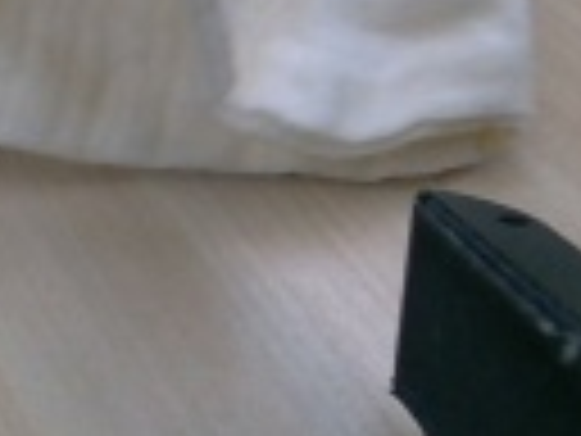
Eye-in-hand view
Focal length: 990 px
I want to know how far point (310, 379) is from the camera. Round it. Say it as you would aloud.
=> Thirteen centimetres.
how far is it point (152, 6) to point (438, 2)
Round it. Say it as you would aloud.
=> Four centimetres.
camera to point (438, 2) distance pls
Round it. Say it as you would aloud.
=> Fifteen centimetres.
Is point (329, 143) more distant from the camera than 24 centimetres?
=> No.
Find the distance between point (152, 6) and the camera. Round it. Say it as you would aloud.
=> Fourteen centimetres.
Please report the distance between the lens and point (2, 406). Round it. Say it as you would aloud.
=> Thirteen centimetres.
